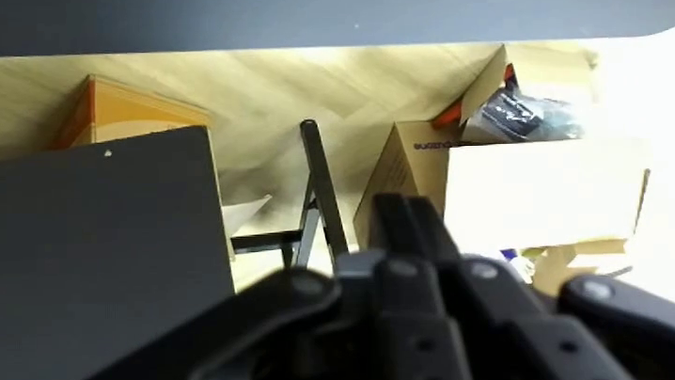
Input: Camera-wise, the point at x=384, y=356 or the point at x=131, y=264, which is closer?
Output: The point at x=384, y=356.
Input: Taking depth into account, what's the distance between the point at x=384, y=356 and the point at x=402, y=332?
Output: About 0.6 centimetres.
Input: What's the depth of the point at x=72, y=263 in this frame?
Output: About 74.1 centimetres.
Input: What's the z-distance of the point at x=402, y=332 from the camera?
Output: About 10.2 centimetres.
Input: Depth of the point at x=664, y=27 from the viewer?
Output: About 61.1 centimetres.
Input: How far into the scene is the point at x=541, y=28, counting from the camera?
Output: About 57.5 centimetres.
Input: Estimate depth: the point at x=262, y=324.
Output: About 10.8 centimetres.
